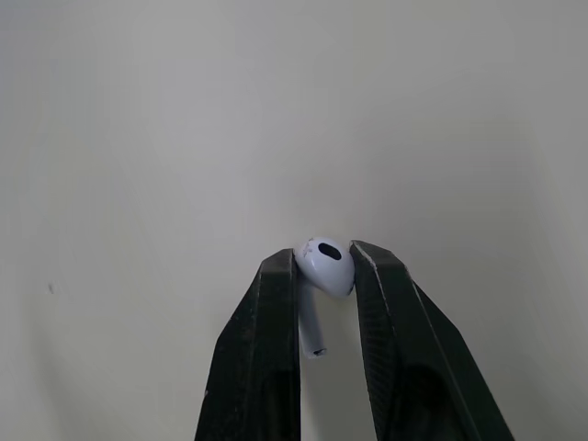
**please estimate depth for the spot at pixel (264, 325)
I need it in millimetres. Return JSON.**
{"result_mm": 67}

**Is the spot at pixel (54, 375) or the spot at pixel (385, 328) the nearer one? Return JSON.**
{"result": "spot at pixel (385, 328)"}

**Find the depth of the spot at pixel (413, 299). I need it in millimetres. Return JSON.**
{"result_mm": 69}

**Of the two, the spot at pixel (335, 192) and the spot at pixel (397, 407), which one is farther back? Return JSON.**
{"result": "spot at pixel (335, 192)"}

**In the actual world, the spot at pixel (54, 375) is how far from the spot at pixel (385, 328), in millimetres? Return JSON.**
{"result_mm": 118}

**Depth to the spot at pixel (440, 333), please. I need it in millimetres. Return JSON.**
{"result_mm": 64}

